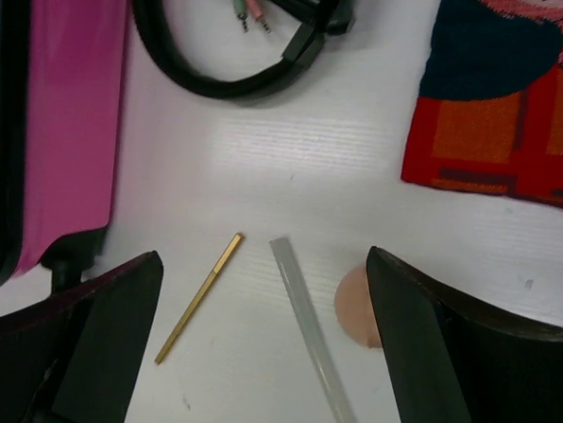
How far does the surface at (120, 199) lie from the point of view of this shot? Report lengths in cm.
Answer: About 35.5 cm.
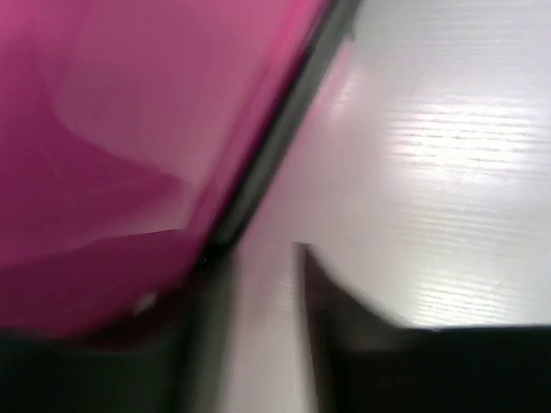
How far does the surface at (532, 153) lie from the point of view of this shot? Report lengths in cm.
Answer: About 23.3 cm.
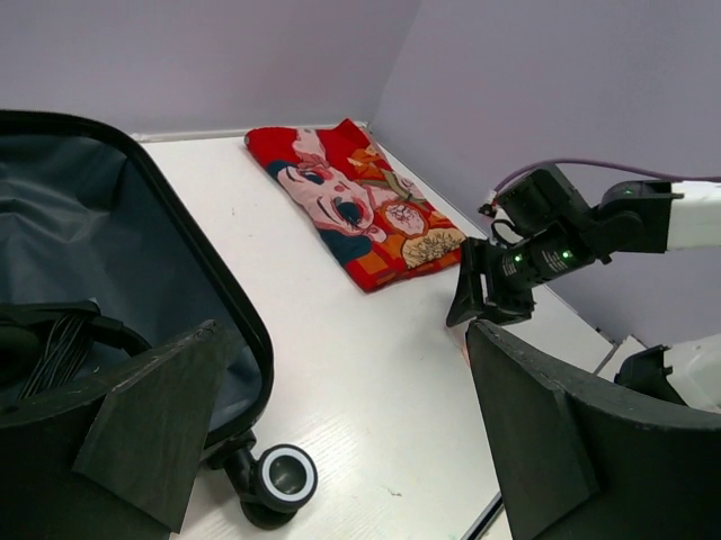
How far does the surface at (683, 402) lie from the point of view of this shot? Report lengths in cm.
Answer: About 46.7 cm.
